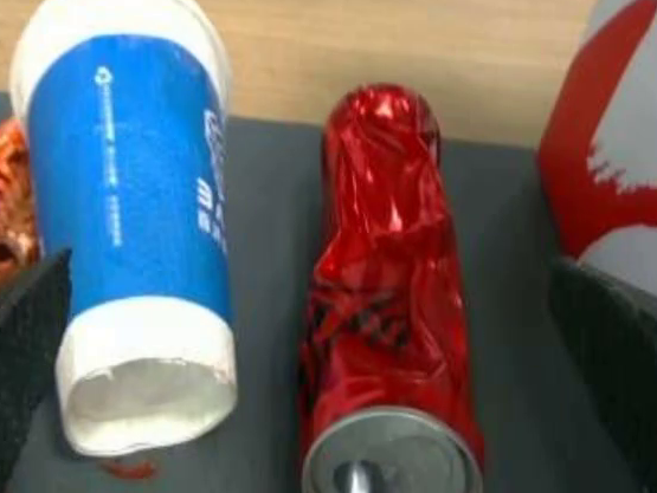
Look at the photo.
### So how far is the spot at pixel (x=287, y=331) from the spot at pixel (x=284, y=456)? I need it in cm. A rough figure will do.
Roughly 4 cm.

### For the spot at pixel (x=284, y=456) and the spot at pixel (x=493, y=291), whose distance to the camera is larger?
The spot at pixel (x=493, y=291).

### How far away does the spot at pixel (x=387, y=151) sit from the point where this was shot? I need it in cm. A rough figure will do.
Roughly 23 cm.

